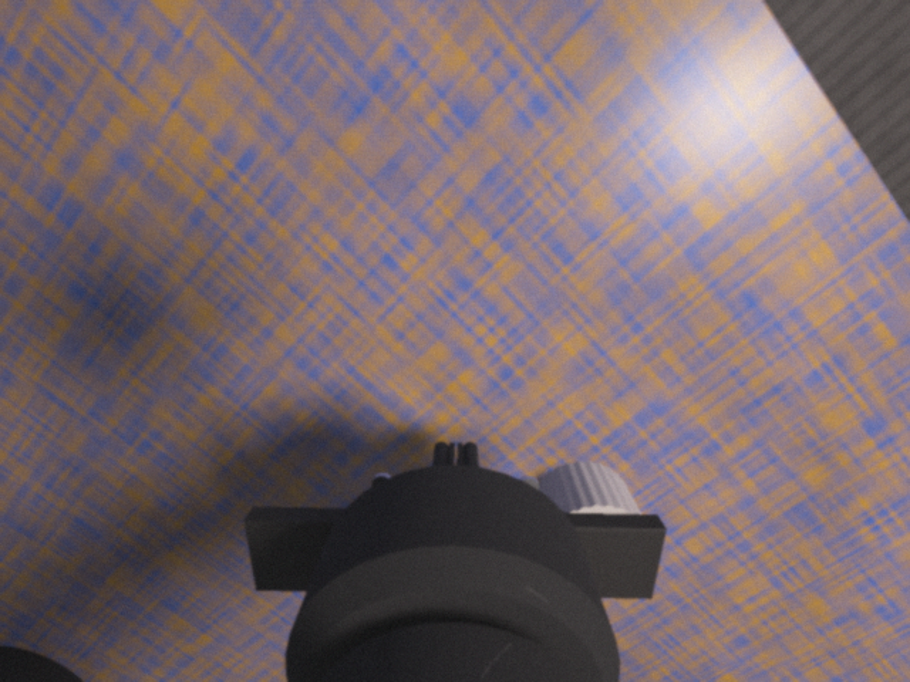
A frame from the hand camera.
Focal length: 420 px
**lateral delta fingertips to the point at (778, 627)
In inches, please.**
6 inches right

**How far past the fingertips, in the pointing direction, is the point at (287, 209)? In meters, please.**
0.03 meters

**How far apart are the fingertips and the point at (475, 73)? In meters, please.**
0.13 meters

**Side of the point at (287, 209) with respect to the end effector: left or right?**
left

